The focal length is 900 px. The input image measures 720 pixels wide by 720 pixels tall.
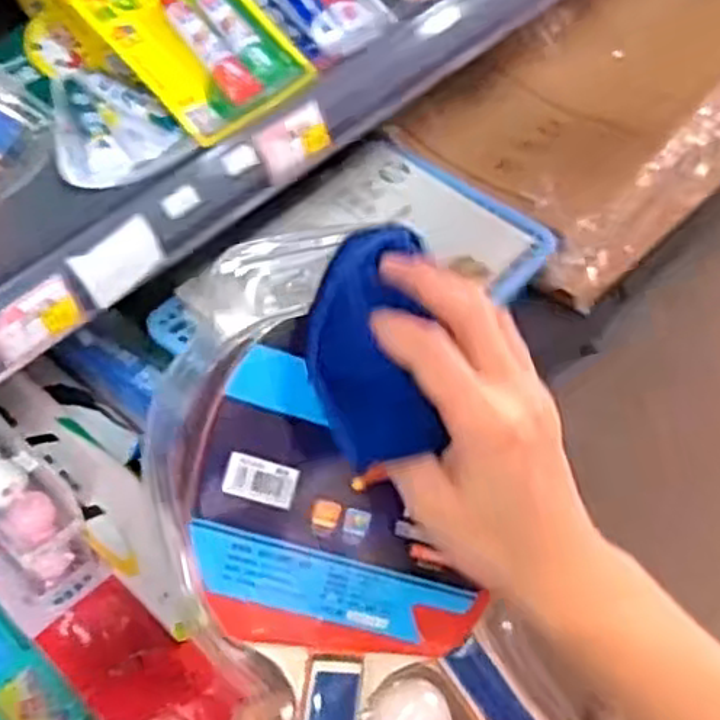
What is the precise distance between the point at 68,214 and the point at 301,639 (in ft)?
0.970

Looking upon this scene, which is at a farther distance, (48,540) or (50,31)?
(48,540)

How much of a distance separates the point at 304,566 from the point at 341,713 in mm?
66

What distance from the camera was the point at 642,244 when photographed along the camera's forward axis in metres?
1.035

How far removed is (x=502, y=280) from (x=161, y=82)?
441 millimetres

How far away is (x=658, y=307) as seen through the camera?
1.186 m

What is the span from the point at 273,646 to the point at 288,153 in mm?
331

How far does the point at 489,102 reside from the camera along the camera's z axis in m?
1.175

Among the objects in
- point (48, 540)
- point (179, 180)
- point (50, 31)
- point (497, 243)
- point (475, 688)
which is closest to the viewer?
point (475, 688)

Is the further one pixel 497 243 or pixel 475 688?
pixel 497 243

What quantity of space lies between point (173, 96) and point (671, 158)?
75.9 centimetres

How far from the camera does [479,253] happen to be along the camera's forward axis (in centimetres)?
89.5

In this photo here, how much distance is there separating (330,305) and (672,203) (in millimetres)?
836

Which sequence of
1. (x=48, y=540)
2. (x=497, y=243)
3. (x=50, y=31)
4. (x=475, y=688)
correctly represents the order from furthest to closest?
(x=497, y=243) > (x=48, y=540) > (x=50, y=31) > (x=475, y=688)

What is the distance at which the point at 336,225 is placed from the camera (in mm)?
898

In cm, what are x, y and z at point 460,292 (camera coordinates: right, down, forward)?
(4.2, -2.8, 38.1)

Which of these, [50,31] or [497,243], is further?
[497,243]

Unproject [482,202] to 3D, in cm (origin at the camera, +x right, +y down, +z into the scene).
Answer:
(12.8, -16.4, 95.5)

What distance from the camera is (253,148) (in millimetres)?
577

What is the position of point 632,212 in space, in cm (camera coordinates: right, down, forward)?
(30.9, -16.6, 103.8)

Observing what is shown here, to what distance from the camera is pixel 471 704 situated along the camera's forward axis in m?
0.416

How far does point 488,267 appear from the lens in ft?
2.927

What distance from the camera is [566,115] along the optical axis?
118.2 centimetres
